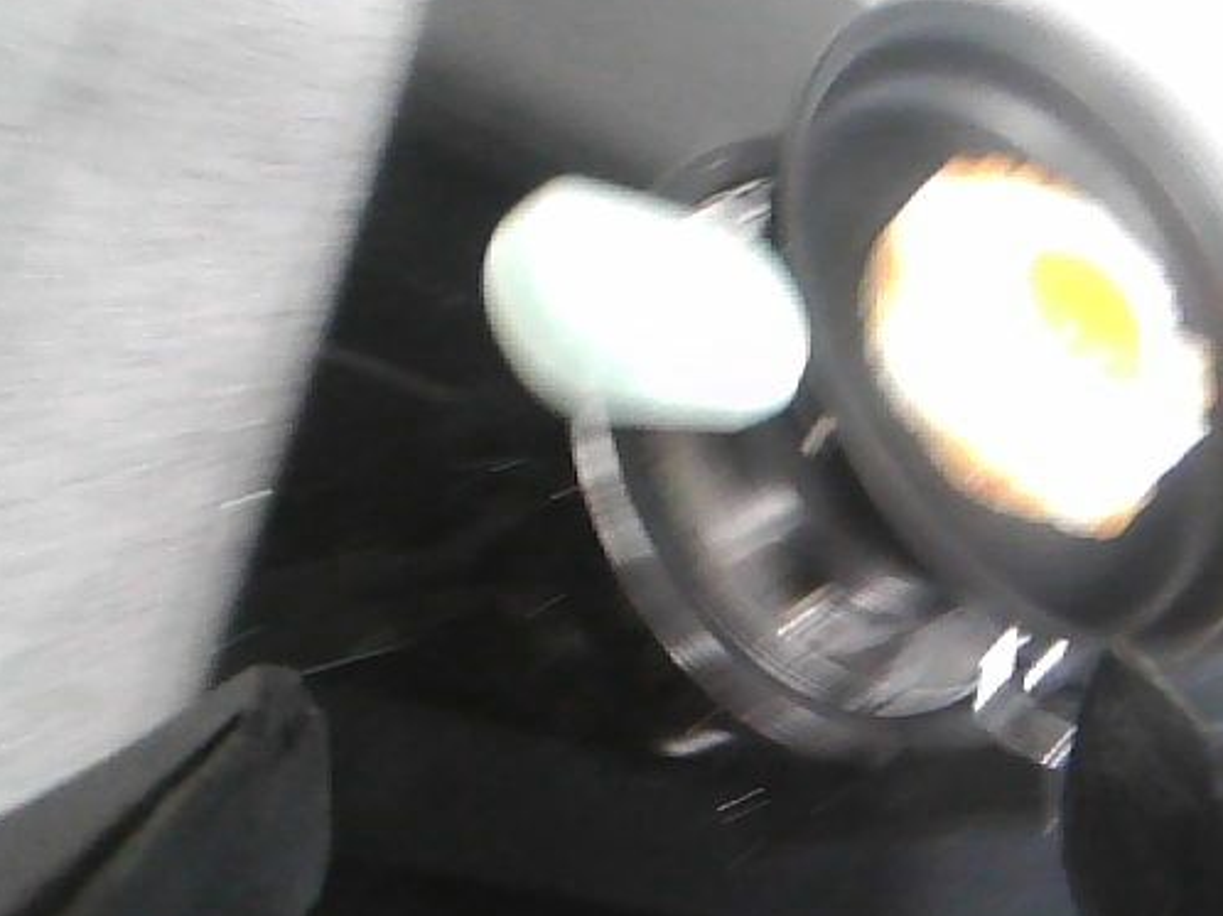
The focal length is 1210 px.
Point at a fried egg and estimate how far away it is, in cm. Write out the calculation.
Location: (1035, 352)
Edge pixels: (898, 215), (1160, 477)
Size in the image = √((1160 − 898)² + (477 − 215)²) = 371 px
True size ≈ 9.4 cm
Distance = focal length × true size / size in the image = 1210 × 9.4 / 371 = 30.7 cm
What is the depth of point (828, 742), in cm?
30.5
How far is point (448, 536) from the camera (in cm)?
26.7
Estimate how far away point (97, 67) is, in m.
0.259
